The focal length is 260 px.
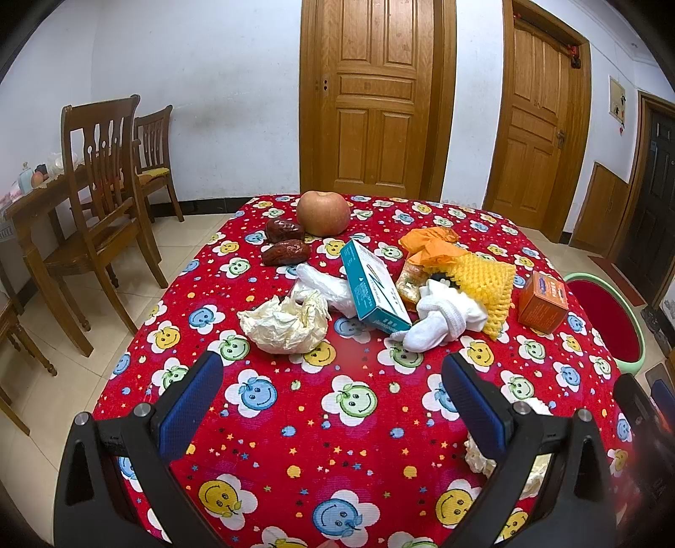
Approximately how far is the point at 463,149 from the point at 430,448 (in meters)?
1.794

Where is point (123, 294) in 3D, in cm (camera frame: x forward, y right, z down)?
(106.8, -114.7, 8.3)

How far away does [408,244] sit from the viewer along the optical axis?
0.250m

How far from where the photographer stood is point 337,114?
1.572 meters

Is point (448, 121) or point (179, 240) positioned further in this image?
point (179, 240)

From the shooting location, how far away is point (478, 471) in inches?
4.51

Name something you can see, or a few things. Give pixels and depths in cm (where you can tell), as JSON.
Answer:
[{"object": "apple", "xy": [323, 212], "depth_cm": 33.8}, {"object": "orange wrapper", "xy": [430, 246], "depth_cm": 22.7}, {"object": "yellow foam net", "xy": [485, 282]}, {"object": "white plastic bag", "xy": [324, 287]}, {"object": "teal box", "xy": [373, 293], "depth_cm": 19.8}, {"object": "worktop", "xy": [338, 464], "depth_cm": 13.2}]

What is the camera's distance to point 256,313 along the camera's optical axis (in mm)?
189

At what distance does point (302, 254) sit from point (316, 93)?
167.6 cm

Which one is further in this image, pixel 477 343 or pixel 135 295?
pixel 135 295

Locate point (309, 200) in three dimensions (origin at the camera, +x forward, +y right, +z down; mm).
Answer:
(339, -34, -106)

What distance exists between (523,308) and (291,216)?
1.180 ft

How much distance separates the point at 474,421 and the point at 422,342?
0.114 meters

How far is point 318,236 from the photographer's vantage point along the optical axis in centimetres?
35.9

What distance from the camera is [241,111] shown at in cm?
135.3

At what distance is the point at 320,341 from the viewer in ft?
0.643

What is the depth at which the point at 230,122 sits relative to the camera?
1395 mm

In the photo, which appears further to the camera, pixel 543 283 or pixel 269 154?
pixel 269 154
